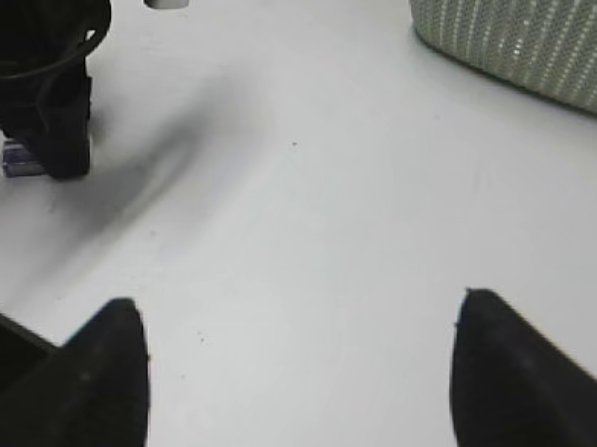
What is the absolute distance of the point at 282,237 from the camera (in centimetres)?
40.4

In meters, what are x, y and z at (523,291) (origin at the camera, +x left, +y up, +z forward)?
(-0.117, -0.035, 0.391)

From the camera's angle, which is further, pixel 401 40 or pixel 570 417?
pixel 401 40

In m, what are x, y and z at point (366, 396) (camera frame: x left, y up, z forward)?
(-0.032, -0.081, 0.352)

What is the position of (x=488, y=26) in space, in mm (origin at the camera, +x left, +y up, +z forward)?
(-117, 122, 456)

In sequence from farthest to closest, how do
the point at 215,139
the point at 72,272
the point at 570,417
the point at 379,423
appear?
1. the point at 215,139
2. the point at 72,272
3. the point at 379,423
4. the point at 570,417

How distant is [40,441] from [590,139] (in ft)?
1.442

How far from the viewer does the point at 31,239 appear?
0.398m

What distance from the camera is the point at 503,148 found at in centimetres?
45.2

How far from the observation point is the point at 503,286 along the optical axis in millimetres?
391

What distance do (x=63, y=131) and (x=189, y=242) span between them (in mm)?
86

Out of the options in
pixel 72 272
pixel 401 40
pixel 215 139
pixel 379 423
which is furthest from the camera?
pixel 401 40

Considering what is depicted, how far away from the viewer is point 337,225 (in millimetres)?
411

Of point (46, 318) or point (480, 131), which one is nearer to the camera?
point (46, 318)

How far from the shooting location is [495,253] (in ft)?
1.328

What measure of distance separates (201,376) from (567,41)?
280 millimetres

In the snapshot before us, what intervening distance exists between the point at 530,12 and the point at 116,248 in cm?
26.9

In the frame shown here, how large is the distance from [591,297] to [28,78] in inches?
11.68

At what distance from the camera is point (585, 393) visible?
0.089 meters

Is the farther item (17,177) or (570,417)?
(17,177)

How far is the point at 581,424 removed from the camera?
8.1 cm

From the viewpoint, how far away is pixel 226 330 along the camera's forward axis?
37.0cm

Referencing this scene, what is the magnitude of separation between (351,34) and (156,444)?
0.304 m
